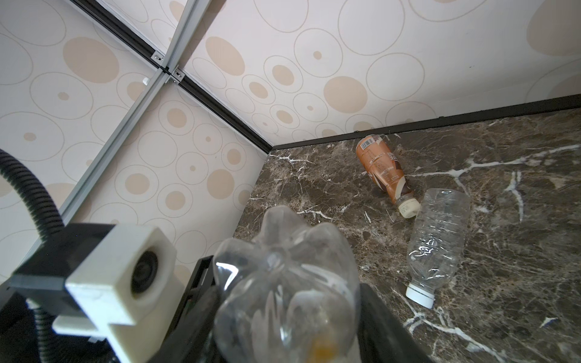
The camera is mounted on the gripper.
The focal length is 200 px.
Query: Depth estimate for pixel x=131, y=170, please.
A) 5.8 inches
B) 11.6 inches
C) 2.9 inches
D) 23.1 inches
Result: D) 23.1 inches
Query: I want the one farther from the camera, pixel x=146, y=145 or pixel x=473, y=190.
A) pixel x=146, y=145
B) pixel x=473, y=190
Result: A) pixel x=146, y=145
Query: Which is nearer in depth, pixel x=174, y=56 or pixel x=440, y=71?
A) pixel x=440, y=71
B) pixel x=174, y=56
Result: A) pixel x=440, y=71
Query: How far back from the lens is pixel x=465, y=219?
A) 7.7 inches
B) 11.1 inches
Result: B) 11.1 inches
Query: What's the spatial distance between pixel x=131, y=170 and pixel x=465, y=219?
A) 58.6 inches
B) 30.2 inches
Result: B) 30.2 inches
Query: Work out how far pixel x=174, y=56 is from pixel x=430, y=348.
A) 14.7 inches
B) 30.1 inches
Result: B) 30.1 inches
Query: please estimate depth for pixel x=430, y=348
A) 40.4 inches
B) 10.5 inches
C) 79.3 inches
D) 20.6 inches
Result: B) 10.5 inches
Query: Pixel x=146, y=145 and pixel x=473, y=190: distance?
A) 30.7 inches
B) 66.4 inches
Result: A) 30.7 inches
